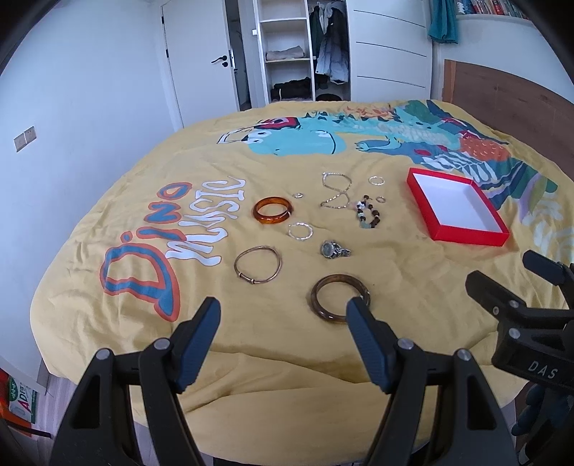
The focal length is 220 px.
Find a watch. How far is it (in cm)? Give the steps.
Location: (332, 250)
Edge pixels: (320, 249), (348, 249)
Span in the image = 348 - 320 = 28 px
Real span: about 4.4 cm
Distance = focal length * real span / span in the image = 220 * 4.4 / 28 = 34.6 cm
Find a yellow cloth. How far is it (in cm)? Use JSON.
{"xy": [283, 390], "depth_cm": 17.9}
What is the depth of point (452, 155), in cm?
56.7
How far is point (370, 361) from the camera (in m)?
0.074
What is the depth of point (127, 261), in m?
0.336
